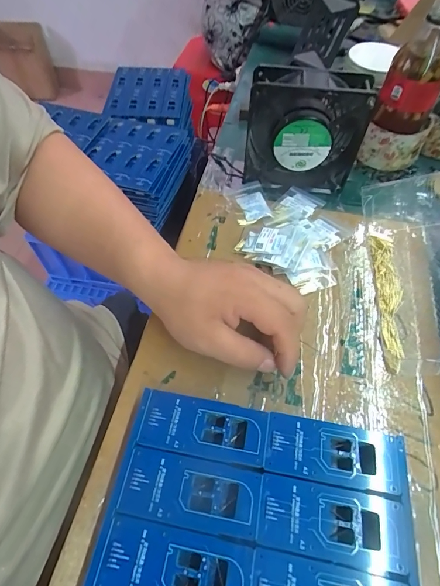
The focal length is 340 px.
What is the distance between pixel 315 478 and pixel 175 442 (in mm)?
98

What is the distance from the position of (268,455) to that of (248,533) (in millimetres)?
47

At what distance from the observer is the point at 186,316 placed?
0.255 metres

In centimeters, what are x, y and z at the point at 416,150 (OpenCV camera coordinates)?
(23.9, -17.3, 41.2)

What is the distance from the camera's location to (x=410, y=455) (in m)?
0.253

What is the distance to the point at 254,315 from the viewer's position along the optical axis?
0.796ft

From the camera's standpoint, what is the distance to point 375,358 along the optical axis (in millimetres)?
295

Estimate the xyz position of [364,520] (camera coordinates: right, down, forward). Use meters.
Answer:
(0.091, 0.144, 0.215)

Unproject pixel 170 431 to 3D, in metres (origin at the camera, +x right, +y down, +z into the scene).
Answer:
(-0.036, 0.100, 0.245)

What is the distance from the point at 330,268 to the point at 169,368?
7.19 inches

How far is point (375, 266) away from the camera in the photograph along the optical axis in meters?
0.343

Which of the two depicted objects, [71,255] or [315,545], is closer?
[315,545]

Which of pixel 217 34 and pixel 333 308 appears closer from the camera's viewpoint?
pixel 333 308

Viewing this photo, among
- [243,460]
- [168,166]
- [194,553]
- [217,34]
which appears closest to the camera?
[194,553]

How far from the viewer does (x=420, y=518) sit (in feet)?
0.761

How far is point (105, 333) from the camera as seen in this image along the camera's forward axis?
1.346 feet

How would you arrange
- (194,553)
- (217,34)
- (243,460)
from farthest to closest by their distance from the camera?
(217,34) > (243,460) > (194,553)

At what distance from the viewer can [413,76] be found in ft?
1.182

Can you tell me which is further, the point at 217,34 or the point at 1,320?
the point at 217,34

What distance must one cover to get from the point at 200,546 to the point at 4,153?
1.075ft

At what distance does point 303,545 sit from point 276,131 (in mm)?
356

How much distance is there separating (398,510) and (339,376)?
0.322 ft

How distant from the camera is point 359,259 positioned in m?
0.352
